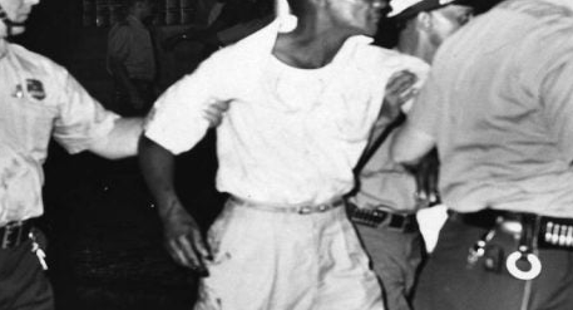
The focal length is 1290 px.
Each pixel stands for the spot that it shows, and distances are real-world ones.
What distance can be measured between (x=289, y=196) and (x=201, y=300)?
1.50ft

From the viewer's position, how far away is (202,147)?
1402 centimetres

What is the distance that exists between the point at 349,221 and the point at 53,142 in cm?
1055

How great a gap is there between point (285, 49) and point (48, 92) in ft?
2.99

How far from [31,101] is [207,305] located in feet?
3.20

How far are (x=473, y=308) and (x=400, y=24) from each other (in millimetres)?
1929

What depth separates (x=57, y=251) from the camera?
9.64m

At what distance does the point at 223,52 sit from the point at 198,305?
844 mm

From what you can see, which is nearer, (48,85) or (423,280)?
(423,280)

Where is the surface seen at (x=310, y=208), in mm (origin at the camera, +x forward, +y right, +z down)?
(4225, 77, 176)

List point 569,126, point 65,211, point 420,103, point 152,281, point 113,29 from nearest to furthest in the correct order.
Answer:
1. point 569,126
2. point 420,103
3. point 152,281
4. point 65,211
5. point 113,29

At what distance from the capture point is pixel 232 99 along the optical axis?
13.9 ft

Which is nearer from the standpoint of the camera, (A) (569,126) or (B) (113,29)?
(A) (569,126)

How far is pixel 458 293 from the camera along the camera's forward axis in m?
3.66

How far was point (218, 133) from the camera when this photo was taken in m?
4.30

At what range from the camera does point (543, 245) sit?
3.52 m

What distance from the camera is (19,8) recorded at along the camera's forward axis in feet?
14.7

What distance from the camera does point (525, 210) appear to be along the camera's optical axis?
3.55 meters

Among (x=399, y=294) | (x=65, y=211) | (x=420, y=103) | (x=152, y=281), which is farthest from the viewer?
(x=65, y=211)

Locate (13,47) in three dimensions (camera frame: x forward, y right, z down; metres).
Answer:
(4.67, -1.00, -0.39)

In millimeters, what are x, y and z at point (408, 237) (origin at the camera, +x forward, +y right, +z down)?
(4990, 466, 318)

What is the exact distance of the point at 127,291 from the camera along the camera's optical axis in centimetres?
824
